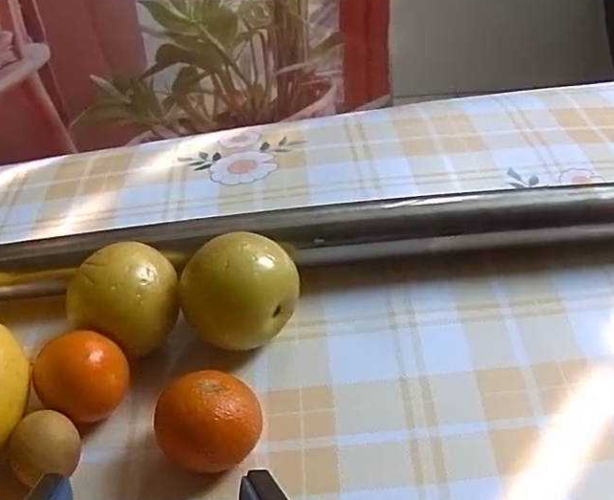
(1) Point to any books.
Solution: I can't spot any books.
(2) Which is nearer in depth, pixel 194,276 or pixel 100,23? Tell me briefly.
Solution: Going with pixel 194,276.
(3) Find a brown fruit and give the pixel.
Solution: 43,447
